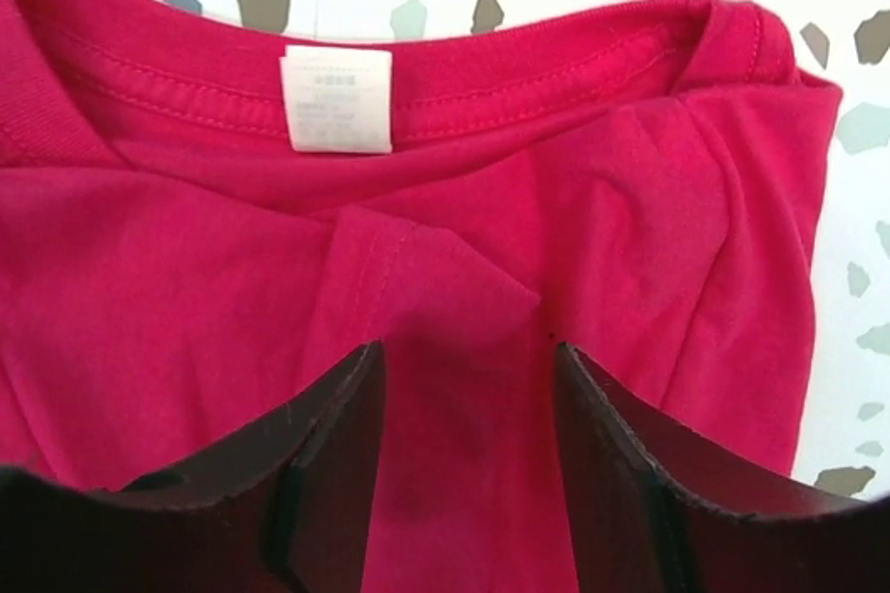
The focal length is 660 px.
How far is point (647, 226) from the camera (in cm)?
15.5
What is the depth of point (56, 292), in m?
0.157
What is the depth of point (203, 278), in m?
0.163
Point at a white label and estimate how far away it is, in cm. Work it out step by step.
Location: (337, 87)
Endpoints: (285, 99), (389, 99)
Apparent size = 389 − 285 = 104 px
Physical size ≈ 2.5 cm
Distance = focal length × physical size / apparent size = 660 × 2.5 / 104 = 15.9 cm
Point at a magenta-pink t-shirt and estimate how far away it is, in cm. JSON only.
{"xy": [599, 183], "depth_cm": 15.5}
